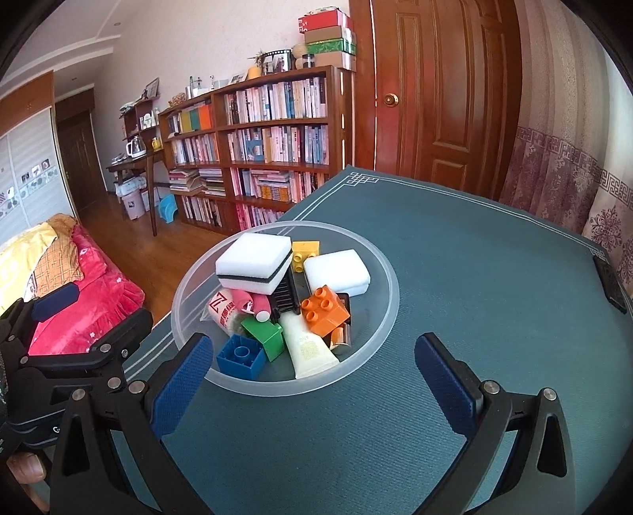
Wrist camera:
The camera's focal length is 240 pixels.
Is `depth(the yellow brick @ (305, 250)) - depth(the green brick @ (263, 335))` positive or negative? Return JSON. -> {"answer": "positive"}
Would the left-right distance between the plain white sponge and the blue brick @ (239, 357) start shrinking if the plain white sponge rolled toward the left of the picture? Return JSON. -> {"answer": "yes"}
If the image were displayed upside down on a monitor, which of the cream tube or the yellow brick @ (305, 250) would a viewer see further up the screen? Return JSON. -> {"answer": "the cream tube"}
